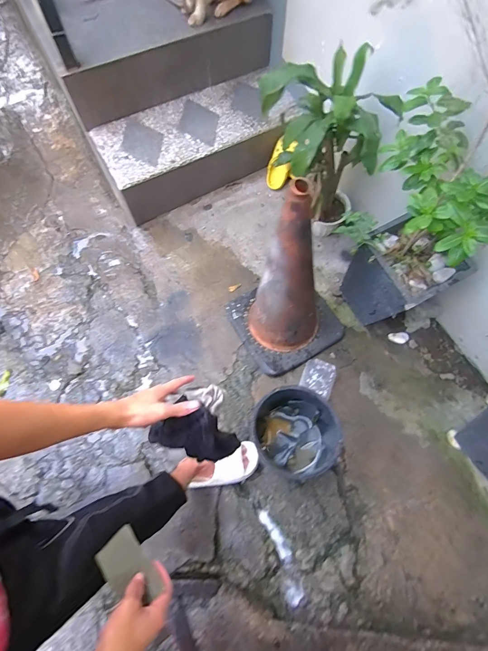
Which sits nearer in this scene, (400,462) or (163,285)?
(400,462)

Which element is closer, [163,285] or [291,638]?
[291,638]

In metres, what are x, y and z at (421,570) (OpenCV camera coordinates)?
(0.583, 0.806, 1.110)

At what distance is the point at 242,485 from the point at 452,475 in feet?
2.50

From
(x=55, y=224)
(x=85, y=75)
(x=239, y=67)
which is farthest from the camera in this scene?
(x=55, y=224)

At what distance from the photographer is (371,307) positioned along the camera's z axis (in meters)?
1.27

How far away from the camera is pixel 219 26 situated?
148.5cm

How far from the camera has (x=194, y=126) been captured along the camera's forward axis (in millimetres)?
1593

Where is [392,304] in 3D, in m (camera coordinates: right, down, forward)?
(0.489, -0.068, 1.109)

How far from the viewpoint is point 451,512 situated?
1168mm

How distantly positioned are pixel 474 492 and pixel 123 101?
2.15 m

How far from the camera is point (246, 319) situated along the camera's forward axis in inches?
57.35

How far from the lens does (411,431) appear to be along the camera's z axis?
50.27 inches

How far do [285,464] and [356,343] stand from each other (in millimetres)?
586

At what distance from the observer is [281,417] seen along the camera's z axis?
1.25 m

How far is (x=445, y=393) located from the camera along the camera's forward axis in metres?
1.33

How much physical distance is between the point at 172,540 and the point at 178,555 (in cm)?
4.5

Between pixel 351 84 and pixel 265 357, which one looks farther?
pixel 265 357

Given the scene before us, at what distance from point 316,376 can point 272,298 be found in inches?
14.89

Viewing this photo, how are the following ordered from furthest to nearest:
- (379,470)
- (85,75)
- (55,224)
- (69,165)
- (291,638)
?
(69,165)
(55,224)
(85,75)
(379,470)
(291,638)

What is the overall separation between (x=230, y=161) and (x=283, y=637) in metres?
1.86

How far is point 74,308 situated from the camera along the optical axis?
1.56 meters

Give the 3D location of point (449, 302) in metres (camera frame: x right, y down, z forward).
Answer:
(0.818, -0.093, 1.344)
